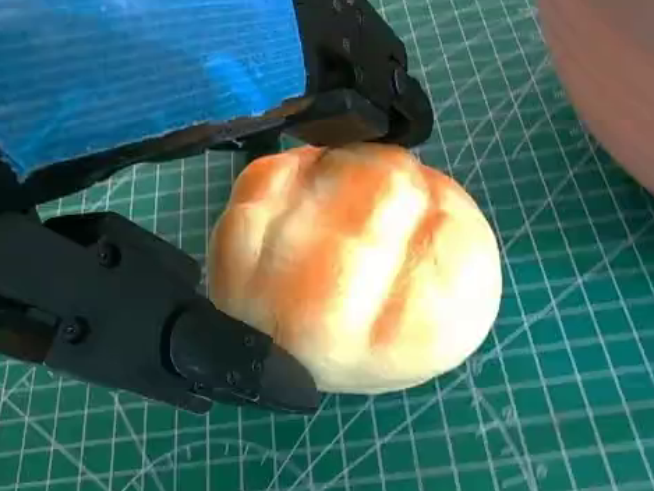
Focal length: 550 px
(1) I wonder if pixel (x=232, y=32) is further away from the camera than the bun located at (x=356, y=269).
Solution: No
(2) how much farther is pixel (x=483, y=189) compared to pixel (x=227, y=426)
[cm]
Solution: Around 3.0 centimetres
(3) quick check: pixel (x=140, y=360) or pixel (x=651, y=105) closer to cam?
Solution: Pixel (x=140, y=360)
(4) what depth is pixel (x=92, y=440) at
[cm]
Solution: Around 16.4 centimetres
